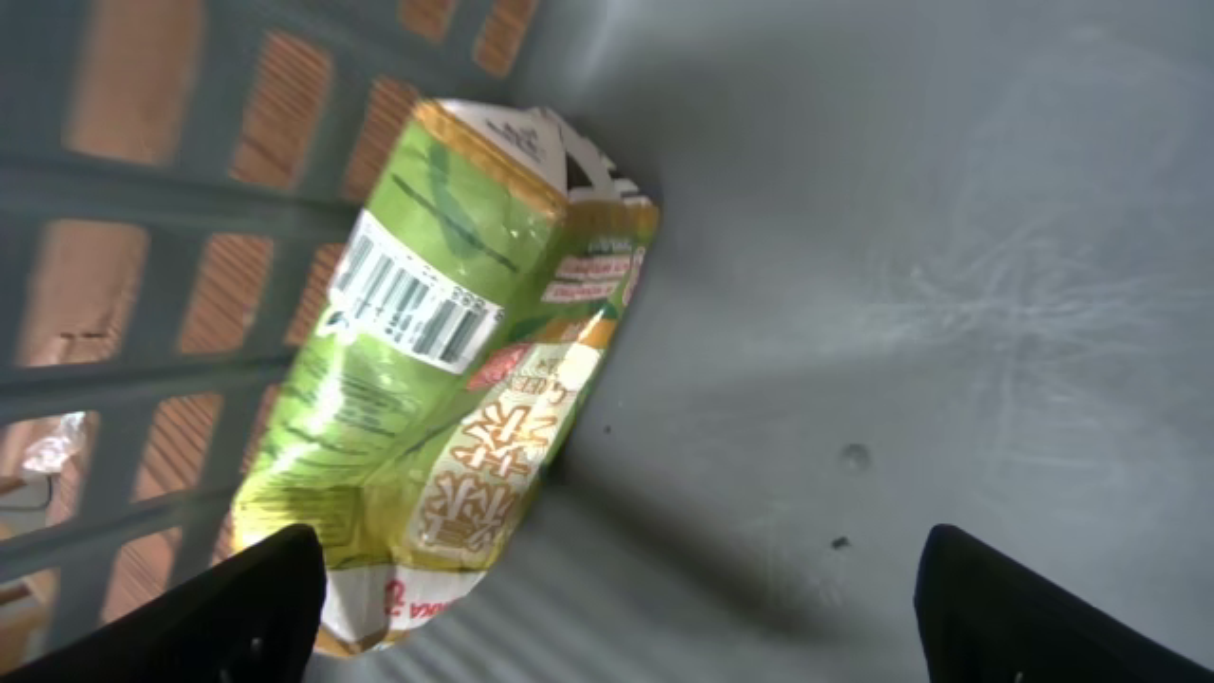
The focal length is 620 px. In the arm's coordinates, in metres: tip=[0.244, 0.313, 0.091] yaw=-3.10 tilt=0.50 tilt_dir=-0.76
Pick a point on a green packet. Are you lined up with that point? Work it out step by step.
Green packet: pixel (431, 397)
Going straight down, the gripper lands at: (701, 445)
Error right in the image: about -0.047 m
Error up in the image: about 0.018 m
Image right, in the arm's axes = (cos(yaw), sin(yaw)) = (cos(-3.10), sin(-3.10)) = (-0.999, -0.042)
Image up, in the arm's axes = (-sin(yaw), cos(yaw)) = (0.042, -0.999)
Move = error right * image right + error up * image up = -0.047 * (-0.999, -0.042) + 0.018 * (0.042, -0.999) = (0.048, -0.016) m
Goal = tip + move = (0.244, 0.313) + (0.048, -0.016) = (0.292, 0.297) m
Length of the move = sqrt(0.048^2 + (-0.016)^2) = 0.051 m
Lined up (within 0.02 m)? 0.051 >= 0.02, so no
